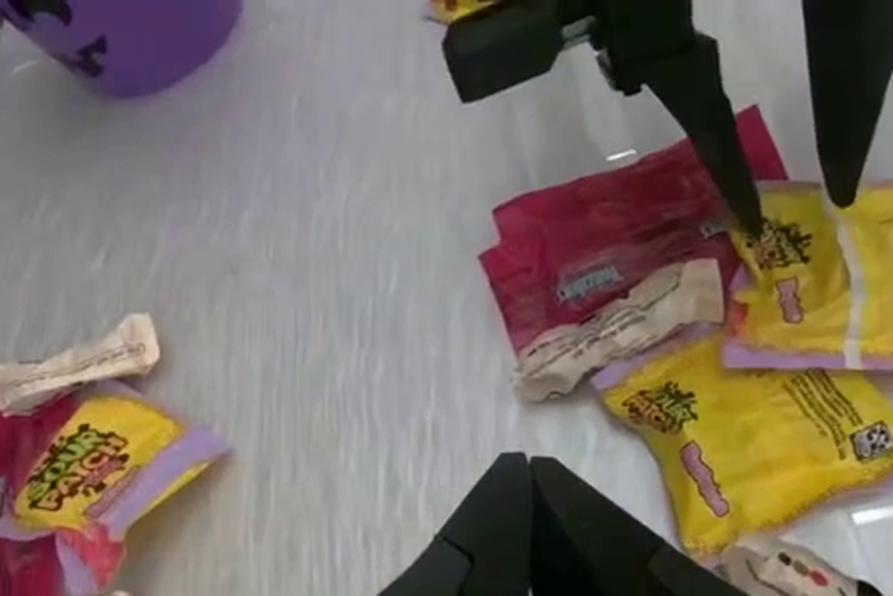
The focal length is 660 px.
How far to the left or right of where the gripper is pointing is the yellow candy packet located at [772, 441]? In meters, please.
I'd say 0.083 meters to the right.
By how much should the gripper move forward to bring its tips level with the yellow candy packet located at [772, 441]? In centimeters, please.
Approximately 8.6 centimeters.
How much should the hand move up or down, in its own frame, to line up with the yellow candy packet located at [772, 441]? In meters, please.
Shift 0.037 meters down.
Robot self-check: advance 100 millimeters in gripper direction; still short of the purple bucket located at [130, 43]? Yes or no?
Yes
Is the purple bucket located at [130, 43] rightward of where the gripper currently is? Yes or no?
No
